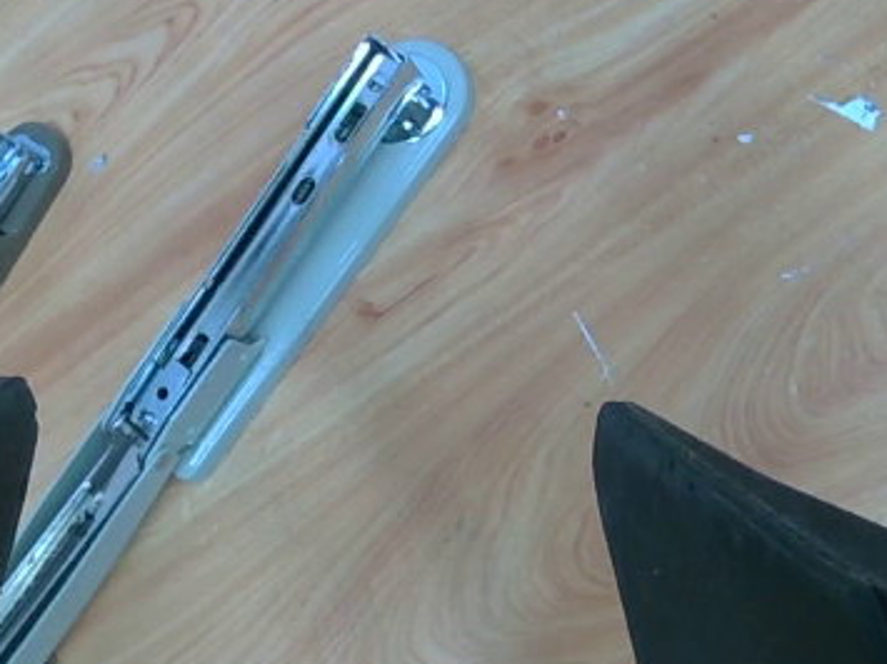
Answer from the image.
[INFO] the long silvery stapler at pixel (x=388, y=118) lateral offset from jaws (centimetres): right: 2
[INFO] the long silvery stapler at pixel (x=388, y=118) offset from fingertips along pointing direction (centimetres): 14
